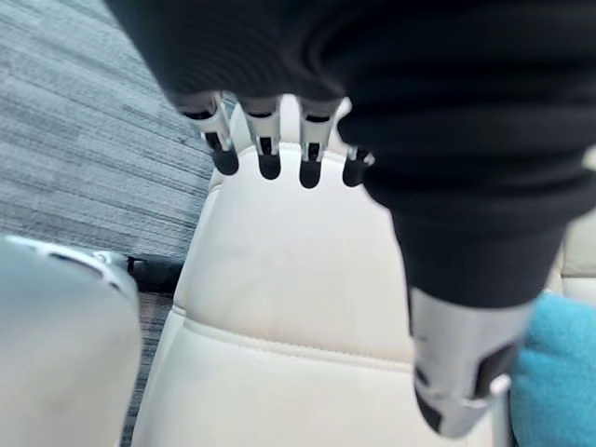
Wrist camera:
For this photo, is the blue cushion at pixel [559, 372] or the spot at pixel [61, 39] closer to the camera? The blue cushion at pixel [559, 372].
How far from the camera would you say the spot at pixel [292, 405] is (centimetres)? 21.0 centimetres.
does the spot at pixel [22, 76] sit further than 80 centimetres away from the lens No.
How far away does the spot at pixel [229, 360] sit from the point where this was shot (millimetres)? 212 millimetres.
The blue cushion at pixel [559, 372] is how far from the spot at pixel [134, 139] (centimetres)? 73.0 centimetres.
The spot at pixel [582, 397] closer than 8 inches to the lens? No.
